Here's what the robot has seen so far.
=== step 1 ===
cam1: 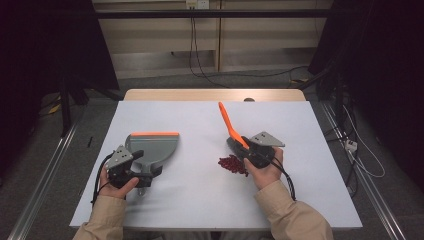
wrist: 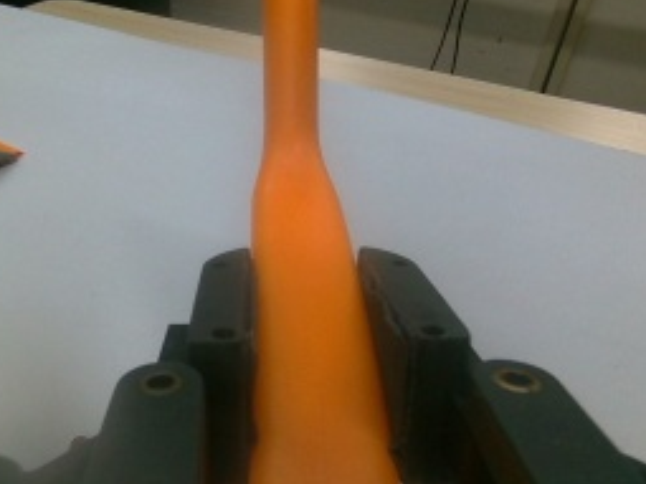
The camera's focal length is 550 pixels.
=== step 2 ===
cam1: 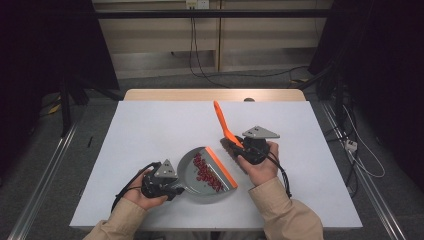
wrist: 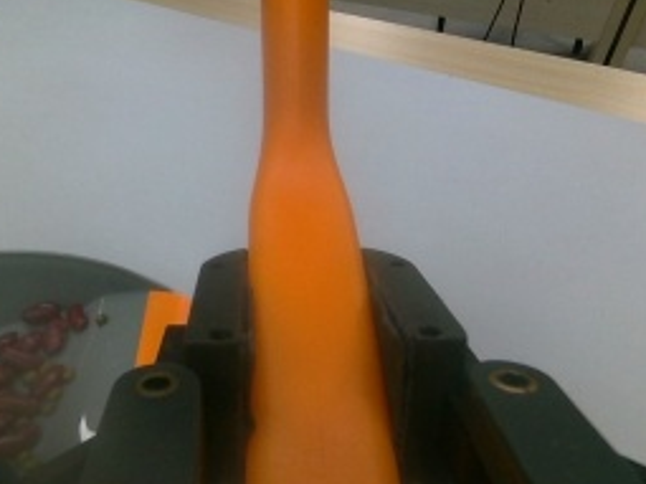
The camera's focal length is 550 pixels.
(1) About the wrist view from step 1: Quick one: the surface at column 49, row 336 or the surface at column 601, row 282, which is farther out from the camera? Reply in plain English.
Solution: The surface at column 601, row 282, I'd say.
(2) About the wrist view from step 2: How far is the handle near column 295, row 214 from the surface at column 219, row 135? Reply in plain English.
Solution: About 0.197 m, straight-line.
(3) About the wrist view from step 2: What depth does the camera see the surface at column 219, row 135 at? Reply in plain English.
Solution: It's roughly 0.308 m from the lens.
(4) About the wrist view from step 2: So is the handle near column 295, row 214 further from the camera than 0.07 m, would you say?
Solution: yes
